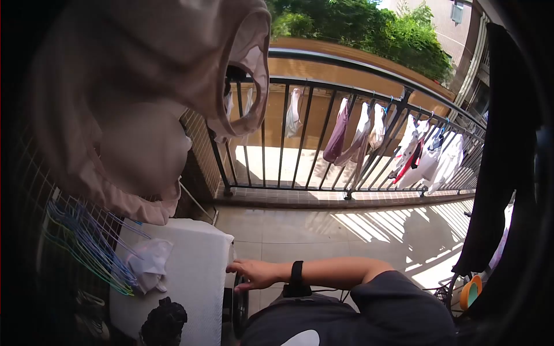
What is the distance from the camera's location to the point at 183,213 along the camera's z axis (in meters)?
1.375

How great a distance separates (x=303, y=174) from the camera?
1.843m

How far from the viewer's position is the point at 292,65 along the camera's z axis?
12.164 feet

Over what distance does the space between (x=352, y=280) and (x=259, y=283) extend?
213 mm

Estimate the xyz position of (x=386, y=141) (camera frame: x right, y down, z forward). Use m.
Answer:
(0.757, -0.206, 1.067)

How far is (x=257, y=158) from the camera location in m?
2.679

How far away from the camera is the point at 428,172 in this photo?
1.028m

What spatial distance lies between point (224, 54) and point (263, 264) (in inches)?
16.40

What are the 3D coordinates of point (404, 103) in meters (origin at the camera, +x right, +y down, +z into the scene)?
(0.760, -0.408, 0.813)

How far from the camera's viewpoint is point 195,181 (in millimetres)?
1414

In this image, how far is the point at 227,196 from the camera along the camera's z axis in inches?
63.84

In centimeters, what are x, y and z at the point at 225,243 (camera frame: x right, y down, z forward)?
(-20.4, 28.0, 62.0)

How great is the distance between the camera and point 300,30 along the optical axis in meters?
2.982

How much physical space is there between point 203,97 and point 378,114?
1.156m

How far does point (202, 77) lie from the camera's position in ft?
0.442
